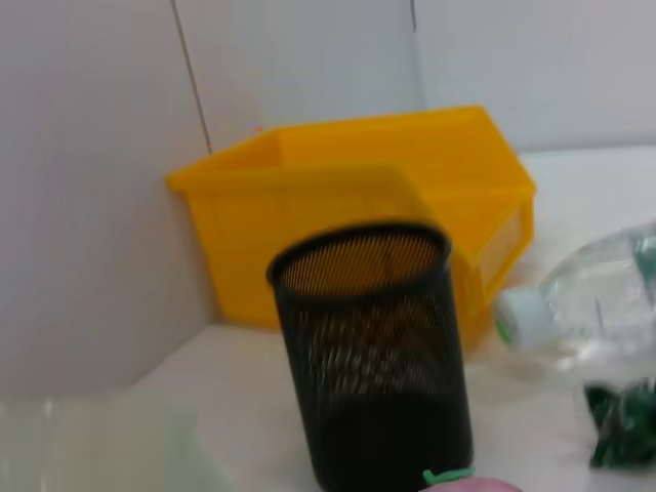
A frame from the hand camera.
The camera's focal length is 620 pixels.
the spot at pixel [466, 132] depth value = 17 inches.
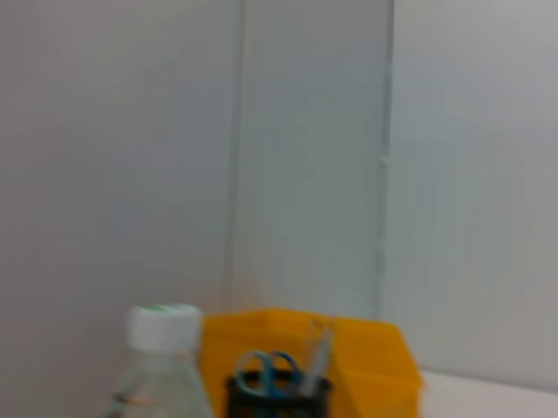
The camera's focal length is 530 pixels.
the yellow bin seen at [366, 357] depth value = 23 inches.
